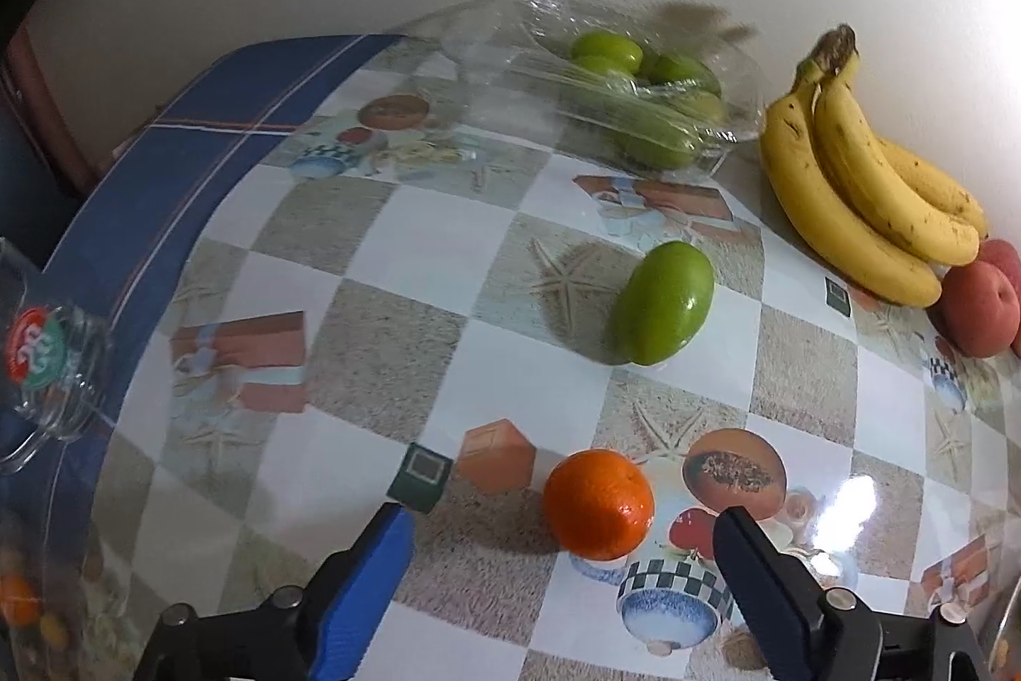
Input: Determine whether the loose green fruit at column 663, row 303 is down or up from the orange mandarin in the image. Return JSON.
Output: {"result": "up"}
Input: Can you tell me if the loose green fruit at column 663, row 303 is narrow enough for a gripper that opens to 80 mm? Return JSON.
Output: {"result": true}
